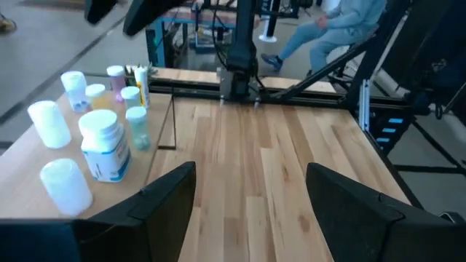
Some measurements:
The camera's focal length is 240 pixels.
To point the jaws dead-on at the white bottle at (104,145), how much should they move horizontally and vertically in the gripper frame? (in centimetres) 15.6 cm to the left / 4.8 cm down
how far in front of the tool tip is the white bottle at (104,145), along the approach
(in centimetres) approximately 14.4 cm
